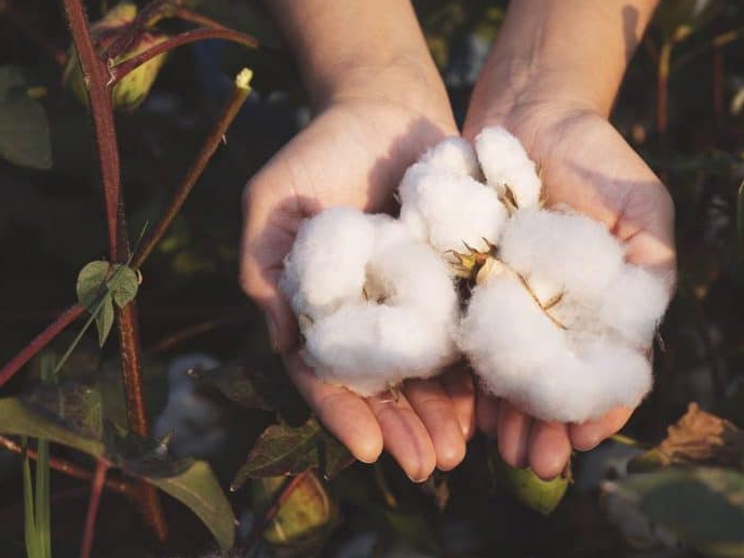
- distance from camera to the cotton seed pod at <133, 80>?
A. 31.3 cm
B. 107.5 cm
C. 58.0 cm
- C. 58.0 cm
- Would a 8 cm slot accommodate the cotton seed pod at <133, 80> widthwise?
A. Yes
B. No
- A. Yes
